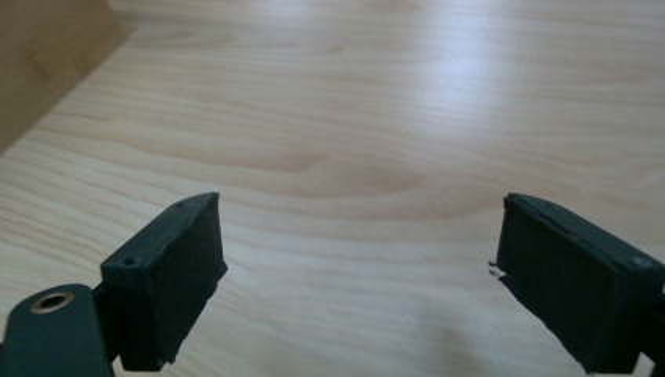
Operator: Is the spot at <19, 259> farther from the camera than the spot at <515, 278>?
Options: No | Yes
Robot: Yes
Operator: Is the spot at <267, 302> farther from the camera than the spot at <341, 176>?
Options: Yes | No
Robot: No
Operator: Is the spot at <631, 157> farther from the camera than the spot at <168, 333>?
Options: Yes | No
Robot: Yes
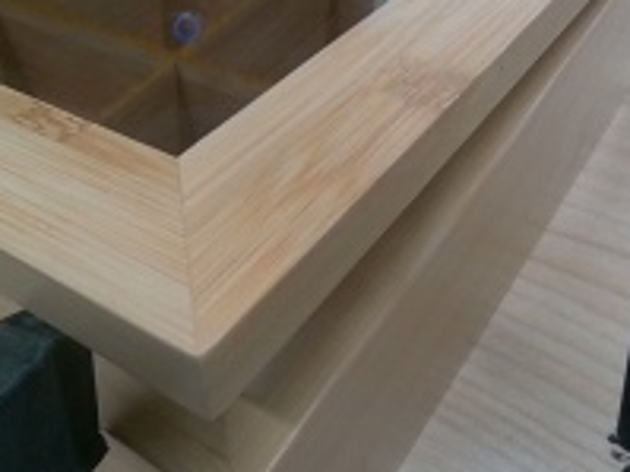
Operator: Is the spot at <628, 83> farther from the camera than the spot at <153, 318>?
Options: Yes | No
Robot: Yes
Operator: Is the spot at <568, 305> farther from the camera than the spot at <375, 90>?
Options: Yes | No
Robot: Yes
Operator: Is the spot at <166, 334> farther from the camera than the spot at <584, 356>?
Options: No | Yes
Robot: No
